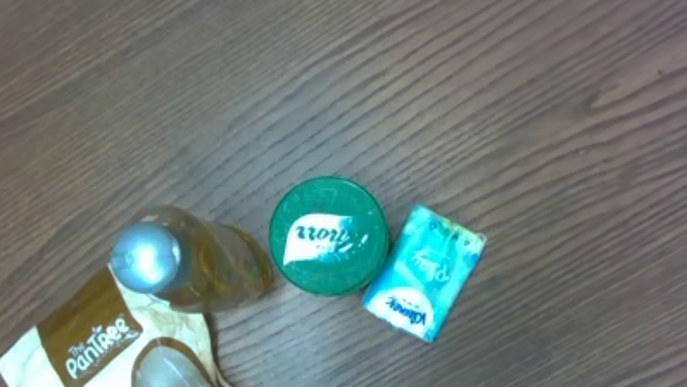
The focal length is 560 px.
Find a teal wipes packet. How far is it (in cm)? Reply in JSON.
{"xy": [415, 291], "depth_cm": 35.1}
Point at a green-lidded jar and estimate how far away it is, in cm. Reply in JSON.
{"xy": [330, 234], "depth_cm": 29.9}
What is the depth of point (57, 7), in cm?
42.8
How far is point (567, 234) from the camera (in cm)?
36.0
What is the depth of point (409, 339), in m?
0.377
